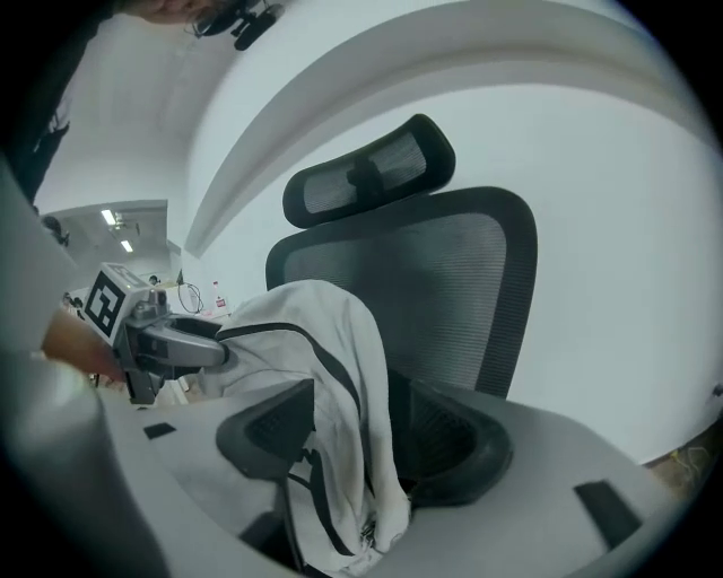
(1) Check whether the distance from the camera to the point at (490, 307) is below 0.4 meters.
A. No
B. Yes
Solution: B. Yes
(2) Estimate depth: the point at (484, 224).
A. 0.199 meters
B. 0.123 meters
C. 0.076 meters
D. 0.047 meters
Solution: A. 0.199 meters
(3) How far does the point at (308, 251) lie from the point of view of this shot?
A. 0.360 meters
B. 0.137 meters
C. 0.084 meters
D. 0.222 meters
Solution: A. 0.360 meters
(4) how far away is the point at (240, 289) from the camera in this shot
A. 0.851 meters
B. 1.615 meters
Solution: A. 0.851 meters
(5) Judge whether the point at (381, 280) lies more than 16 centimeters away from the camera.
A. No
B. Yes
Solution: B. Yes
